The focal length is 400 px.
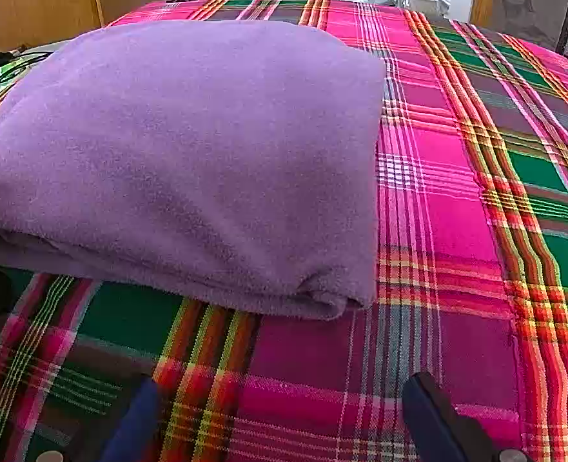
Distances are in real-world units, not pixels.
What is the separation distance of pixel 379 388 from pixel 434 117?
196mm

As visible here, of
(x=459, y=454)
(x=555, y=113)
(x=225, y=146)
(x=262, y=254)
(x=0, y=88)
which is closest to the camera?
(x=459, y=454)

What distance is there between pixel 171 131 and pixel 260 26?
12.6 centimetres

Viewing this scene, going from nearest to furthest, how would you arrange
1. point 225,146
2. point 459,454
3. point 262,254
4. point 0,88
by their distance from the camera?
point 459,454 < point 262,254 < point 225,146 < point 0,88

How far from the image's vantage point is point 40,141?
142 mm

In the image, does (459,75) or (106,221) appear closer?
(106,221)

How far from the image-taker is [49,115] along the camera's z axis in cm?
15.0

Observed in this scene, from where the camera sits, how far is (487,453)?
70 mm

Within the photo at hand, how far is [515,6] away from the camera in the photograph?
1.18 meters

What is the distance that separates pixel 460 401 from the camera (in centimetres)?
11.4

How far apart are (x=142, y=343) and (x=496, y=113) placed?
28.3 cm

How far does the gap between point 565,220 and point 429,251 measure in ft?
0.32

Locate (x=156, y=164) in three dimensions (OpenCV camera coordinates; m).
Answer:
(-0.046, -0.025, 0.137)

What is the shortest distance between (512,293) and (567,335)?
0.103ft

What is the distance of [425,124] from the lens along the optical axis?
0.787ft

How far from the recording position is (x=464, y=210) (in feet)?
0.59

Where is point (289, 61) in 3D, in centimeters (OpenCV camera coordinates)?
(0.3, -8.5, 18.4)

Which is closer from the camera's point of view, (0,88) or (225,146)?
(225,146)

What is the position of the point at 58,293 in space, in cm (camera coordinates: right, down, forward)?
(-9.5, 2.4, 14.6)

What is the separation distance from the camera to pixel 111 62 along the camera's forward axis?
0.18m

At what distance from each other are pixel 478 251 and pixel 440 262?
0.073ft

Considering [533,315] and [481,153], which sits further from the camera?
[481,153]

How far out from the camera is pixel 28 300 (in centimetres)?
14.3
